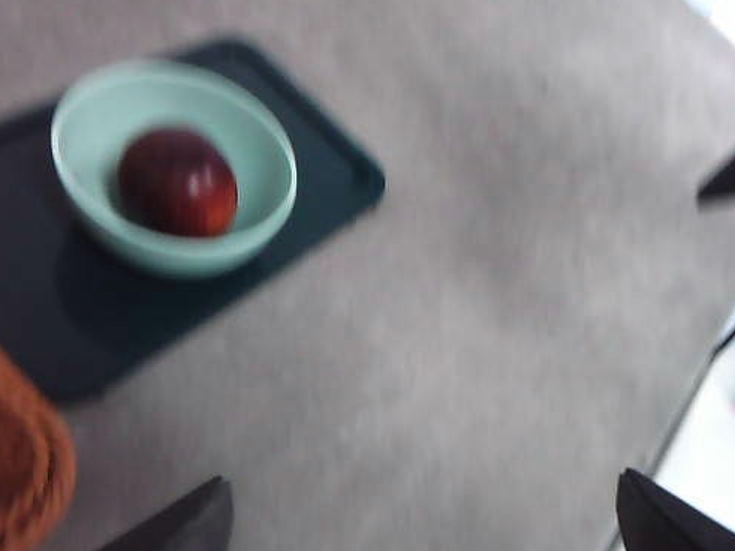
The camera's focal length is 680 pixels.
(1) From the jaws, how far left or right is the teal bowl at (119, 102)?
Options: 173 millimeters to the left | 173 millimeters to the right
Solution: 173 millimeters to the left
(2) In the left-right direction, how far is the wicker basket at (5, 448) from the fingers?
Options: 168 millimeters to the right | 168 millimeters to the left
Solution: 168 millimeters to the left
(3) What's the approach distance from the fingertips to the wicker basket?
Options: 482 millimeters | 131 millimeters | 252 millimeters
Solution: 131 millimeters
